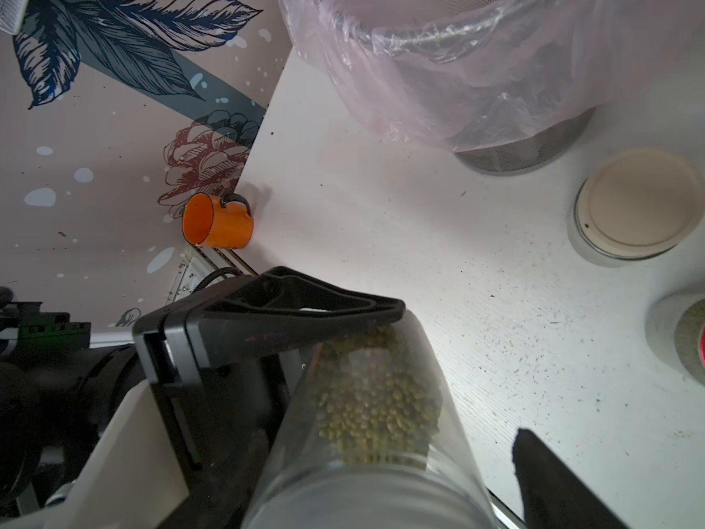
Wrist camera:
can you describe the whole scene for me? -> a gripper holds a clear container of small green beans or seeds over a white table scattered with dark specks. a bin with a pinkish plastic liner is at the top, with a beige-lidded jar and part of another container on the right. an orange mug sits on the left near a wall or panel decorated with leaves and a flower.
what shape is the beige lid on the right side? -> it's round, like a flat disc.
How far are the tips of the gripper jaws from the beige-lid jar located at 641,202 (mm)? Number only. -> 264
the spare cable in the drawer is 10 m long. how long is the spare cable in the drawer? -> the spare cable is 10 m long.
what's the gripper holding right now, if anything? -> it's holding a clear container with small green beans or seeds inside.
